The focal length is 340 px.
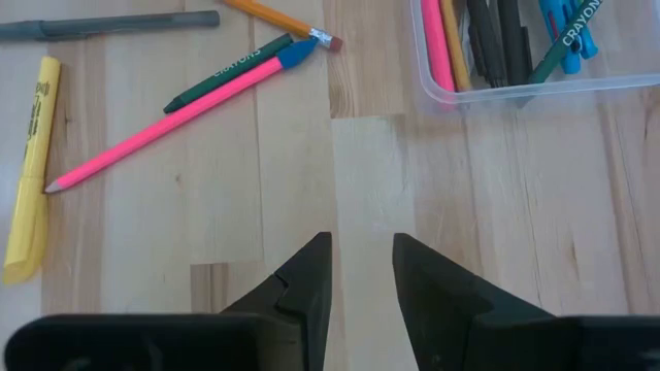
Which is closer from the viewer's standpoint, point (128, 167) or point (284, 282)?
point (284, 282)

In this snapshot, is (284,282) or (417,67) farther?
(417,67)

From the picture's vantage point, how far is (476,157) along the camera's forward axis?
195 millimetres

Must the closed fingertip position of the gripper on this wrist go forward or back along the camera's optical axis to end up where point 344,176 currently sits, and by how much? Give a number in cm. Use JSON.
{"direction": "forward", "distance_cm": 8.8}

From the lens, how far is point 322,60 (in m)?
0.205

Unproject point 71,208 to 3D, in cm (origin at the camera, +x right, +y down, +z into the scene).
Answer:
(-15.7, 1.2, 20.1)

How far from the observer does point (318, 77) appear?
204 millimetres

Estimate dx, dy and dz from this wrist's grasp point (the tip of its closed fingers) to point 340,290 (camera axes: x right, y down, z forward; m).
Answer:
(-0.005, 0.039, 0.081)

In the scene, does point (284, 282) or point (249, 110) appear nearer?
point (284, 282)

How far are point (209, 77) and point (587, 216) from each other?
0.769 ft

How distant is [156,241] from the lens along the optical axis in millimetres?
197

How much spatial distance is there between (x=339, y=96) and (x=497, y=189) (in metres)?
0.107

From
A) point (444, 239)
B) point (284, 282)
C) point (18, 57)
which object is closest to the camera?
point (284, 282)

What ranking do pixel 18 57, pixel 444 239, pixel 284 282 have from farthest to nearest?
pixel 18 57 > pixel 444 239 > pixel 284 282

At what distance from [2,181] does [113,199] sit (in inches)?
2.83

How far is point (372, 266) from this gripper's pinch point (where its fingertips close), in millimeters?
87

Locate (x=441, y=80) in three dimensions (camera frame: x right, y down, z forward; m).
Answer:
(0.063, -0.061, 0.191)

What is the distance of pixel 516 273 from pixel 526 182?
0.052 meters

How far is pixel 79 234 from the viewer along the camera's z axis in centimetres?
19.9

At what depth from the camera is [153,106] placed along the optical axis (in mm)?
206

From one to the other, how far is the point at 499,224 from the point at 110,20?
10.60 inches

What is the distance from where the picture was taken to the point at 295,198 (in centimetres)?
19.7

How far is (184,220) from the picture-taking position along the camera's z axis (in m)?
0.198

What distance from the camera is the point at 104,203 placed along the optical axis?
20.0cm

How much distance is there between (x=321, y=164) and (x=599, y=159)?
162mm

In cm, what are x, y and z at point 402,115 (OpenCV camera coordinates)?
(4.3, -4.3, 19.9)

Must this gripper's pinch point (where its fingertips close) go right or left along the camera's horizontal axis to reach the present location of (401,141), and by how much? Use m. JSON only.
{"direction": "right", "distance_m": 0.031}
